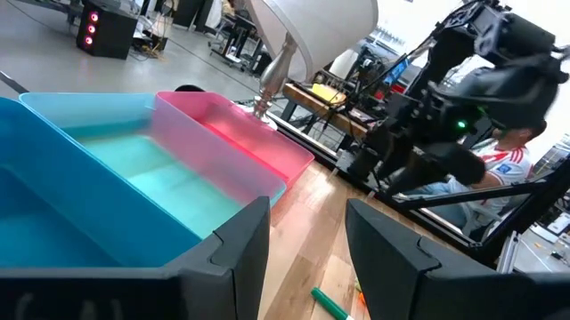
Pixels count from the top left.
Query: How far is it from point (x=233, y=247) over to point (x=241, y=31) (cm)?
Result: Approximately 515.1 centimeters.
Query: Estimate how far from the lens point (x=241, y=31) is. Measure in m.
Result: Approximately 4.687 meters.
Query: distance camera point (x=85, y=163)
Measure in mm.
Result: Approximately 246 millimeters.
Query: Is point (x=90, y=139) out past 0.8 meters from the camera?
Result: No.
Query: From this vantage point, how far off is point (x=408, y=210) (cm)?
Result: Approximately 73.5 centimeters.
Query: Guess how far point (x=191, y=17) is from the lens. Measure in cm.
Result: Approximately 504.9 centimeters.
